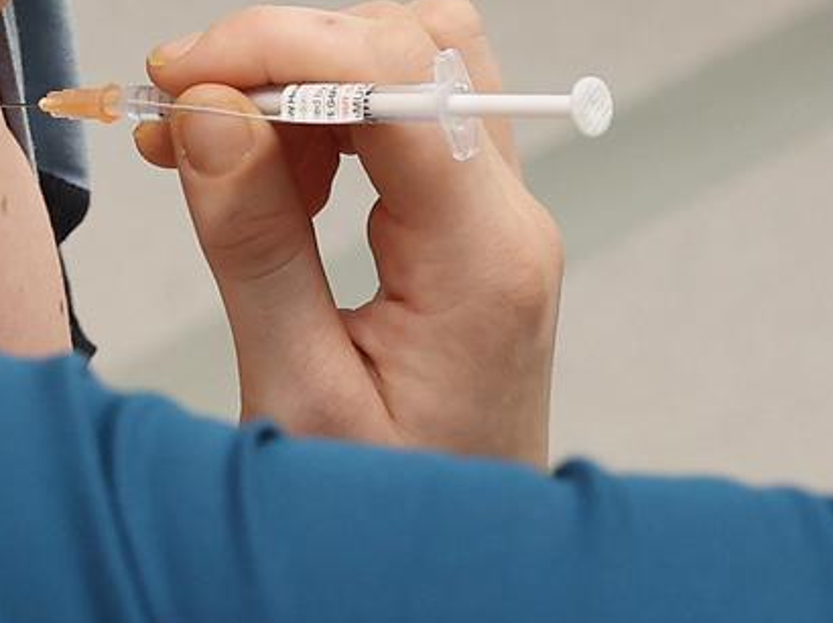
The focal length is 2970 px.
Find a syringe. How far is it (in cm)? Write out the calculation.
Position in the image: (356, 102)
Endpoints: (39, 102), (612, 106)
Size in the image = √((612 − 39)² + (106 − 102)²) = 573 px
Real size ≈ 11.5 cm
Depth = focal length × real size / size in the image = 2970 × 11.5 / 573 = 59.6 cm
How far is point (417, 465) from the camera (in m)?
0.454
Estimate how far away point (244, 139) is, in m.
0.611
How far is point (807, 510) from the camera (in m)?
0.457
